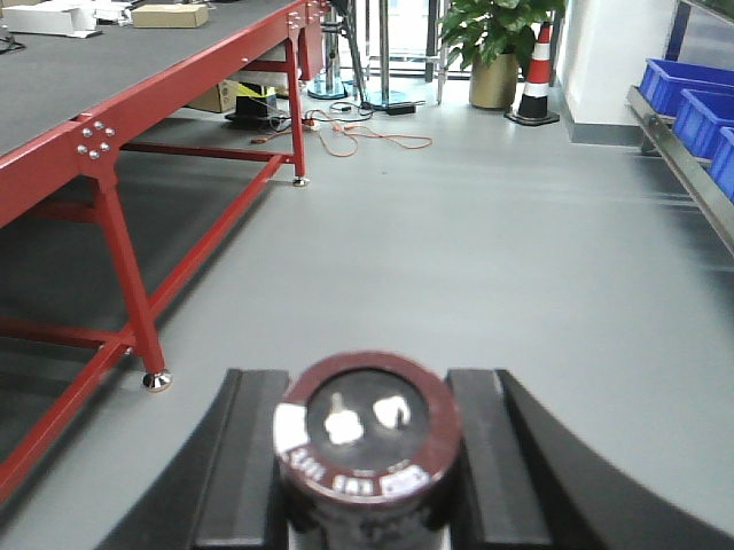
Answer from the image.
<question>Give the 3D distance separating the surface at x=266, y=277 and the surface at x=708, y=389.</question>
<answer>Roughly 1.38 meters.</answer>
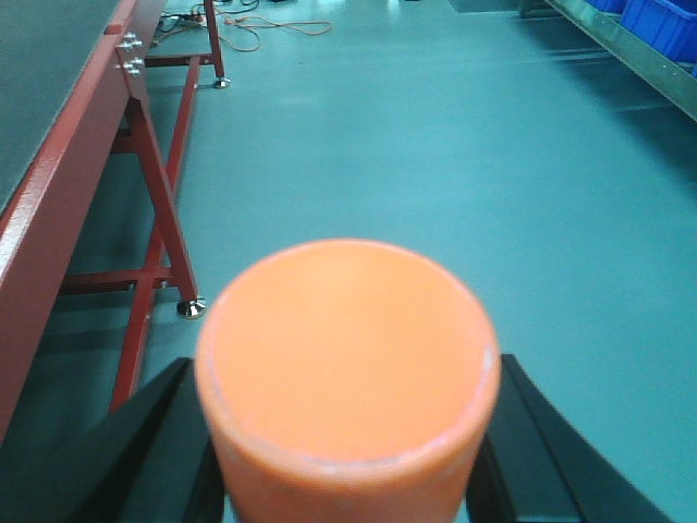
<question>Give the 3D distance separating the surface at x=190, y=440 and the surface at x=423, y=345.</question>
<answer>Roughly 0.04 meters.</answer>
